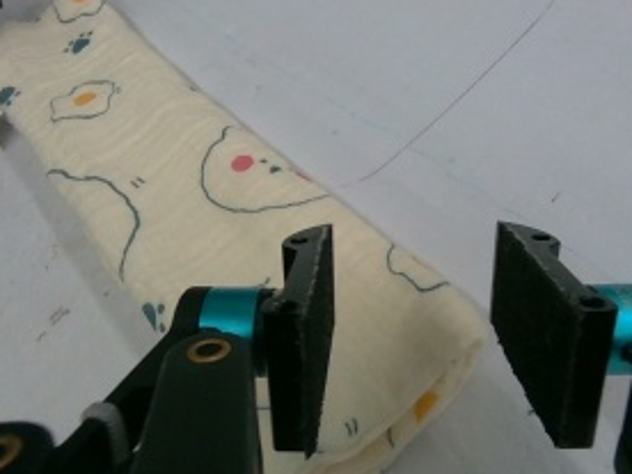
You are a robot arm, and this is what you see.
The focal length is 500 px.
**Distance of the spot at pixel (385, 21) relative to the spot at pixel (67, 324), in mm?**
182

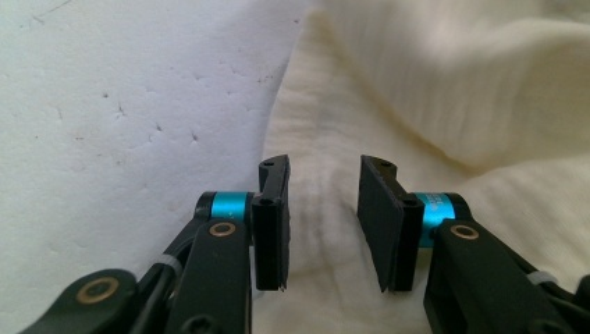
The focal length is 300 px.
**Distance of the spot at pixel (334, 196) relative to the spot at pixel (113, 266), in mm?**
80

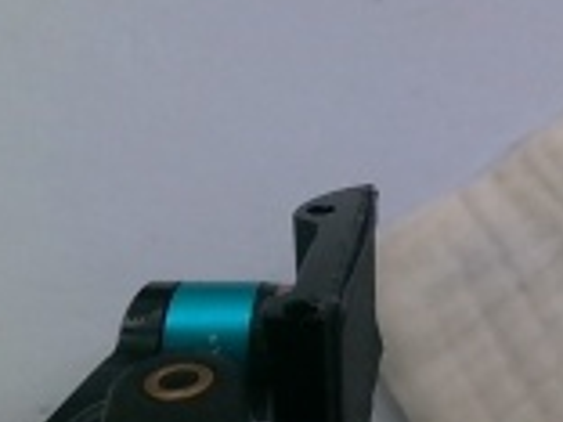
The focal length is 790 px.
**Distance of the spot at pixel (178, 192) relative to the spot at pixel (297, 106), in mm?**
31

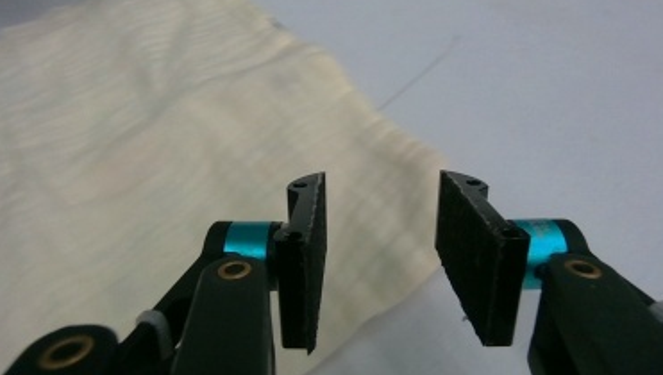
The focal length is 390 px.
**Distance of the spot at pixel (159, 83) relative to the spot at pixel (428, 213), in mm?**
166

